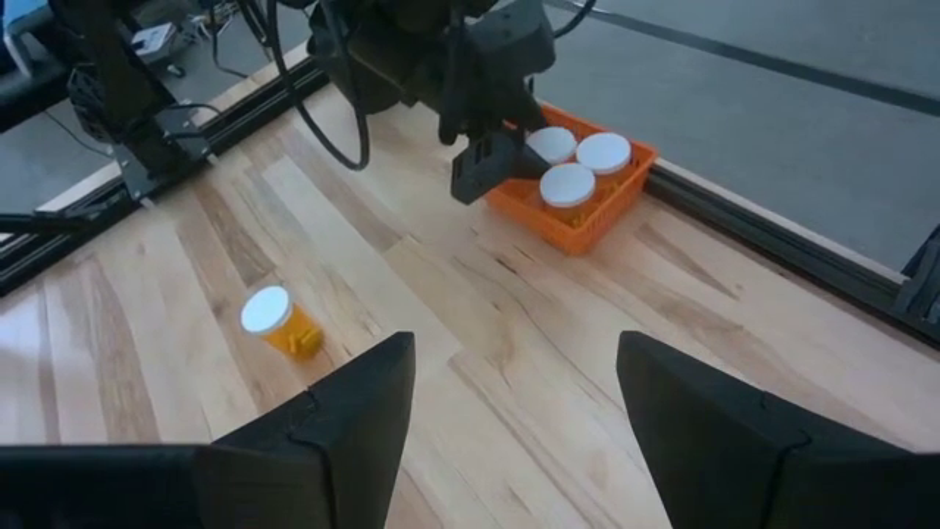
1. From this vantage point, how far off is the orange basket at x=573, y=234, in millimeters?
386 mm
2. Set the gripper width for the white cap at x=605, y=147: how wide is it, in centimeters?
4.4 cm
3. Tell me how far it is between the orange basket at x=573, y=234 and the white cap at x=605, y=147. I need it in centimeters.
8.5 cm
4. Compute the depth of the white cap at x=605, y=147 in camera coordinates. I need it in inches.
16.0 in
